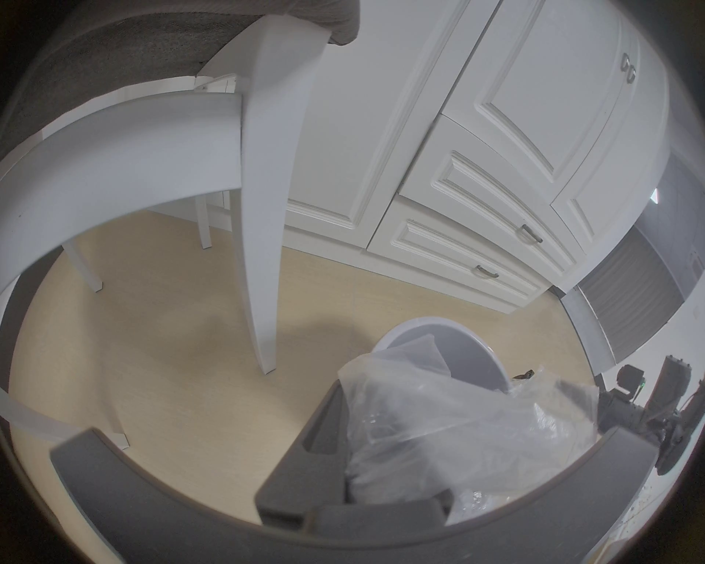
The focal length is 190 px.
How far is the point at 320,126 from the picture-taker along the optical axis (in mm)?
293

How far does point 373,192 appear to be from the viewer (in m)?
0.392

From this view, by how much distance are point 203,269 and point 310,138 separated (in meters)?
0.387

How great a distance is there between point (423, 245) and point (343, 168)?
0.934 ft

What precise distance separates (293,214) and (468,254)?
1.618 ft

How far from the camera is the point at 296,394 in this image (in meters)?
0.318

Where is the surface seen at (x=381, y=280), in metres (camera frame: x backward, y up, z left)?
(-0.587, 0.007, -0.091)

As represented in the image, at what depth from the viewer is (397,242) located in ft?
1.618

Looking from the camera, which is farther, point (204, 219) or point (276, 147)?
point (204, 219)

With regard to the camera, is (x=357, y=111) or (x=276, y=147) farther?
(x=357, y=111)

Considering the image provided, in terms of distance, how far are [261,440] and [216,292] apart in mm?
318

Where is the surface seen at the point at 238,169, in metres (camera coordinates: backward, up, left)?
(-0.064, 0.047, 0.047)

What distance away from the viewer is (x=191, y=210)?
1.446 ft

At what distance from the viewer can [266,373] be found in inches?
12.55

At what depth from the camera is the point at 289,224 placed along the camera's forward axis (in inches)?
18.26

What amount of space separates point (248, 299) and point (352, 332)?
1.095 ft

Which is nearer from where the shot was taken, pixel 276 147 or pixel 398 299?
pixel 276 147

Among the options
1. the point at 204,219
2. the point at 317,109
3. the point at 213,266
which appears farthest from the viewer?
the point at 213,266

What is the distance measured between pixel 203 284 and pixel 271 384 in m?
0.279

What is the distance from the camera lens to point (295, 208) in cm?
43.3

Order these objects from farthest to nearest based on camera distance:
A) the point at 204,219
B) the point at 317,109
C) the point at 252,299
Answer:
the point at 204,219
the point at 317,109
the point at 252,299

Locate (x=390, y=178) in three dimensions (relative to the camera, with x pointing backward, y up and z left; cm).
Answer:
(-36.4, 21.8, -8.1)

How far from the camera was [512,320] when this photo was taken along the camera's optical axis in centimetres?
74.1
